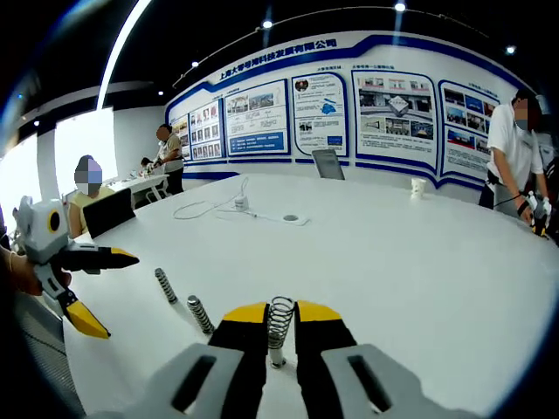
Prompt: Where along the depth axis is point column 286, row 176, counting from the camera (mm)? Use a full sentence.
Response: Looking through the camera, point column 286, row 176 is about 1075 millimetres away.

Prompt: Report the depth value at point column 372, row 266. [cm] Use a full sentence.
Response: Point column 372, row 266 lies at roughly 28.1 centimetres from the camera.

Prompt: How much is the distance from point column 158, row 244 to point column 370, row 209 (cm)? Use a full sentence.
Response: The segment joining point column 158, row 244 and point column 370, row 209 has a length of 61.1 centimetres.

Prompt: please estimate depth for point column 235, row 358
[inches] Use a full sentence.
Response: The distance between the lens and point column 235, row 358 is 2.0 inches.

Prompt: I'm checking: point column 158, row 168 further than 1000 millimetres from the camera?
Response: Yes

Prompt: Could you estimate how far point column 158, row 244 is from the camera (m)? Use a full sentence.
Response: The estimated depth of point column 158, row 244 from the camera is 0.370 metres.

